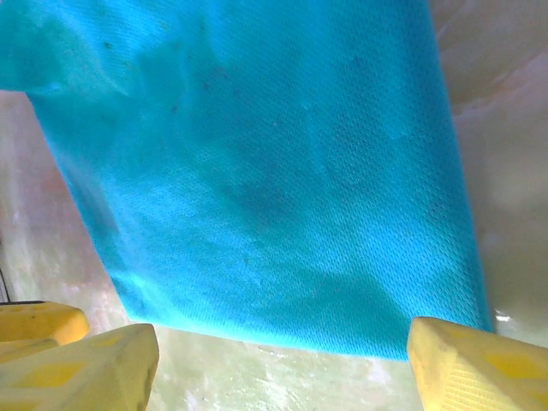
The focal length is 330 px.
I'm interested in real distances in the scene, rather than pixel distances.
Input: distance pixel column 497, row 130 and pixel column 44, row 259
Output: 0.377 metres
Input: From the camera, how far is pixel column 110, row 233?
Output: 0.204 metres
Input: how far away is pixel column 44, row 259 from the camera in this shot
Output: 0.323 metres
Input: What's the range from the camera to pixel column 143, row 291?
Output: 0.200 metres
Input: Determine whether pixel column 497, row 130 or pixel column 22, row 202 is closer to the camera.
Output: Pixel column 497, row 130
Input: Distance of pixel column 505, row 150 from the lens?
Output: 0.092 metres
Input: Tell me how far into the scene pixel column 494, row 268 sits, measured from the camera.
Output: 0.100 metres
